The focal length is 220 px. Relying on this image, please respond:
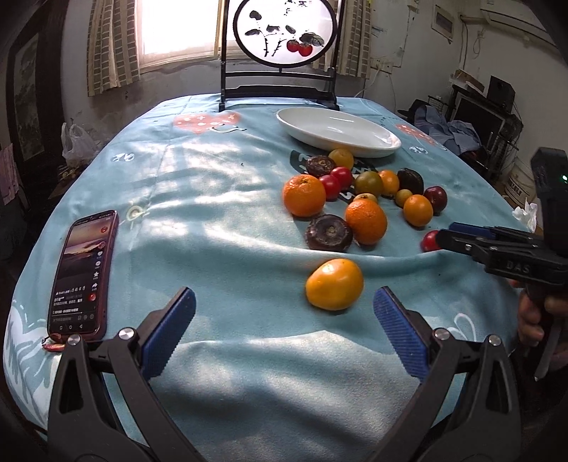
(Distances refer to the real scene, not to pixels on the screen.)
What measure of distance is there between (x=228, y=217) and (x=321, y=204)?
9.7 centimetres

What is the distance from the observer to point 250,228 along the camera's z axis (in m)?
0.213

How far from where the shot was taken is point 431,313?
0.469 ft

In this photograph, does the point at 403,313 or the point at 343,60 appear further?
the point at 343,60

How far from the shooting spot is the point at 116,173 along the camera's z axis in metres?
0.263

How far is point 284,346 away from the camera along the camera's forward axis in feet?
0.395

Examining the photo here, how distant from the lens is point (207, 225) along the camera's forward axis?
0.689 ft

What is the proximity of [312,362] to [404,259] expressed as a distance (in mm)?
123

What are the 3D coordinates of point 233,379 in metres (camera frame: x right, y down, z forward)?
(-0.030, 0.091, 0.103)

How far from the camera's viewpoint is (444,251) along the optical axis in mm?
181

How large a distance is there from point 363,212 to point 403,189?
0.390ft

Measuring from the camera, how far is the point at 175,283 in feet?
0.527

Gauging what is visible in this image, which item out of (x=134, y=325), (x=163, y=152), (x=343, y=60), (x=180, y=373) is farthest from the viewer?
(x=343, y=60)

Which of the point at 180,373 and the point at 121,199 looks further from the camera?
the point at 121,199

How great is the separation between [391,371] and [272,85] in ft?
2.318

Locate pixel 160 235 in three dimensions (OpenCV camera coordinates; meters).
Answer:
(-0.115, 0.009, 0.181)

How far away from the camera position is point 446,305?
0.148m
